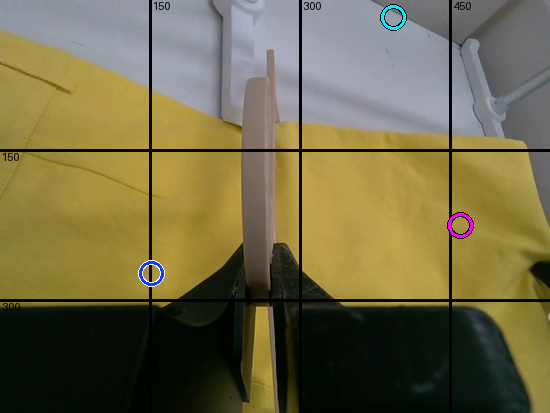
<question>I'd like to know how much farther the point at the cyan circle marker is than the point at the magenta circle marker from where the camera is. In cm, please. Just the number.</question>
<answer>29.2</answer>
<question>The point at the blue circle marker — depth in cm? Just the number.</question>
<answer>23.0</answer>
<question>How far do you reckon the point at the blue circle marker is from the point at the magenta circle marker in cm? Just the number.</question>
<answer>28.5</answer>
